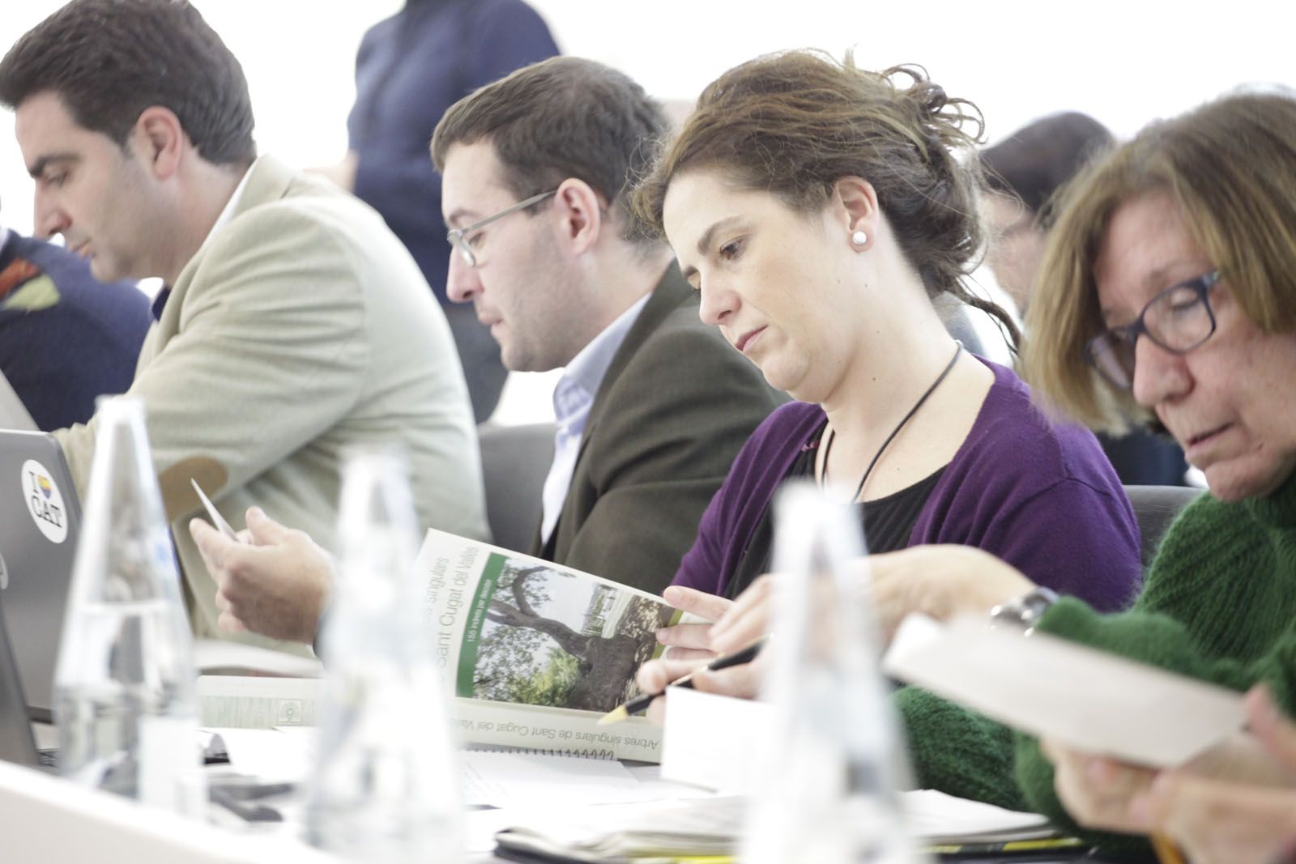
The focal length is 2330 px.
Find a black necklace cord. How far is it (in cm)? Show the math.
Position in the image: (893, 430)
Edge pixels: (820, 486), (962, 352)
Size in pixels = sqrt((962 - 820)^2 + (486 - 352)^2) = 195 px
True size ≈ 18.2 cm
Distance = focal length * true size / size in pixels = 2330 * 18.2 / 195 = 217.5 cm
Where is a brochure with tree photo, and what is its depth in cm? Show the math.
Position in the image: (502, 654)
Edge pixels: (198, 682), (680, 615)
Size in pixels = sqrt((680 - 198)^2 + (682 - 615)^2) = 487 px
True size ≈ 39.4 cm
Distance = focal length * true size / size in pixels = 2330 * 39.4 / 487 = 188.5 cm
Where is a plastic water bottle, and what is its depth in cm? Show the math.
Position in the image: (129, 634)
Edge pixels: (117, 401), (136, 797)
Size in pixels = sqrt((136 - 117)^2 + (797 - 401)^2) = 396 px
True size ≈ 23.9 cm
Distance = focal length * true size / size in pixels = 2330 * 23.9 / 396 = 140.6 cm
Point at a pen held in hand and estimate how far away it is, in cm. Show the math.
Position in the image: (684, 682)
Edge pixels: (599, 723), (764, 644)
Size in pixels = sqrt((764 - 599)^2 + (723 - 644)^2) = 183 px
True size ≈ 13.6 cm
Distance = focal length * true size / size in pixels = 2330 * 13.6 / 183 = 173.2 cm
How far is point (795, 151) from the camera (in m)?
2.112
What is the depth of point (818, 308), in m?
2.118
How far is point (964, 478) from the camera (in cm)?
200.5
